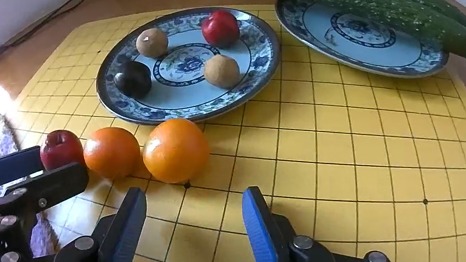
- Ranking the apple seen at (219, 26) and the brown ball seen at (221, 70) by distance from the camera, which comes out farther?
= apple
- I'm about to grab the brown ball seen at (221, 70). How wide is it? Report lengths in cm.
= 2.4
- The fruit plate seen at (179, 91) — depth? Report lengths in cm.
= 18.6
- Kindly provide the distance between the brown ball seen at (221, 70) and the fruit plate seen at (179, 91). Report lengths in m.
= 0.038
